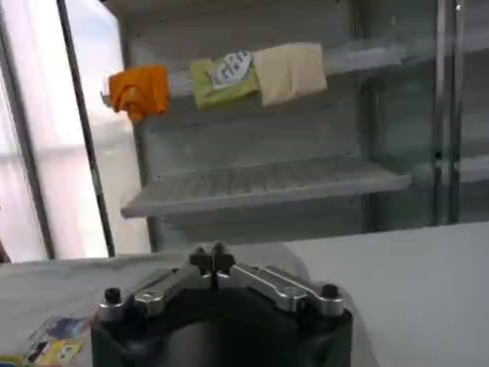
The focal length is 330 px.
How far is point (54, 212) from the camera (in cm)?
182.7
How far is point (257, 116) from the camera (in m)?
1.351
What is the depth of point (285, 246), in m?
0.494
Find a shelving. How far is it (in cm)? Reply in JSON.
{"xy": [336, 176], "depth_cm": 108.6}
